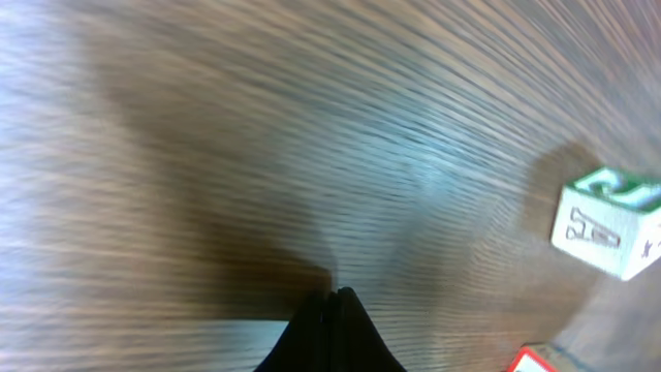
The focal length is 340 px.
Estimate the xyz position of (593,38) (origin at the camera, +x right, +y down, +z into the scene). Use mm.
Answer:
(88, -50, 112)

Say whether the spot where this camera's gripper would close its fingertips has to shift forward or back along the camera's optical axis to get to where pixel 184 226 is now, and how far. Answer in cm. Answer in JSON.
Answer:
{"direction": "back", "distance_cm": 2.4}

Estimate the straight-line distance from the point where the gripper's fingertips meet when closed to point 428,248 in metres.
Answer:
0.04

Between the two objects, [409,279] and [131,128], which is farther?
[409,279]

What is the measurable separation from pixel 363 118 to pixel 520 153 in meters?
0.07

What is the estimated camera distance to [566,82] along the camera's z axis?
0.373ft

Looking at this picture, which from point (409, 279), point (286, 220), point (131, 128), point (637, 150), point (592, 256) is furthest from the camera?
point (637, 150)

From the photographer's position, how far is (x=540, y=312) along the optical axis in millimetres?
182

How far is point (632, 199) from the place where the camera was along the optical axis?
124 millimetres

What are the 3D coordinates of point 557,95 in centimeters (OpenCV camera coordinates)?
(7.7, -3.1, 11.4)

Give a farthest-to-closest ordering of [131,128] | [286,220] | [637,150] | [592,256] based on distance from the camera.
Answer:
[637,150] > [592,256] > [286,220] > [131,128]

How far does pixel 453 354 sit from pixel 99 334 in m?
0.14

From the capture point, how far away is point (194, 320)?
0.266ft

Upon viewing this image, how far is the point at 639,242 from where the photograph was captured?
121 mm

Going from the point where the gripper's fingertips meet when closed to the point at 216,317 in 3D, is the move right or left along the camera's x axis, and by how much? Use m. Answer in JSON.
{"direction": "left", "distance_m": 0.028}

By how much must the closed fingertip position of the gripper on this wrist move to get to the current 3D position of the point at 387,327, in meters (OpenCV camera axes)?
(0.021, 0.016, 0.024)

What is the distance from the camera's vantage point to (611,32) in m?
0.12

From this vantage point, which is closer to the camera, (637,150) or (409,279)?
(409,279)

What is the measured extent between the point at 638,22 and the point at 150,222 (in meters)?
0.17

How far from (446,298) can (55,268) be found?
122mm

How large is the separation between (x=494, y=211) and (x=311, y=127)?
8.3cm

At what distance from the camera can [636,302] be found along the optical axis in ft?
0.88

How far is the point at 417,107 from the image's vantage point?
88mm

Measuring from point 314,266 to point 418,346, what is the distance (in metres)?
0.07

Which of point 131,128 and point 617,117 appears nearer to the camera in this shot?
point 131,128

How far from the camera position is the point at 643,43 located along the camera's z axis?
12.7 cm

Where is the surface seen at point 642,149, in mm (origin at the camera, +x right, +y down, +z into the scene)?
(153, -18, 164)
